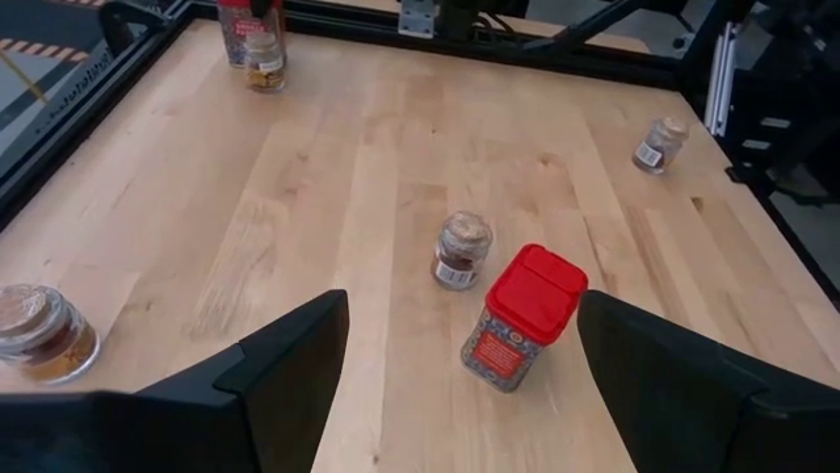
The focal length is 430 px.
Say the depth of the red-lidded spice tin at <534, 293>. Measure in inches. about 10.0in
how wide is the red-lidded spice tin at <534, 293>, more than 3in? no
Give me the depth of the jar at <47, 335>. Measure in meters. about 0.234m
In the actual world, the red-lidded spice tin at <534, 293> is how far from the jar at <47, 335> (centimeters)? about 27.7cm
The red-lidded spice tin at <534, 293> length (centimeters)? about 9.8cm
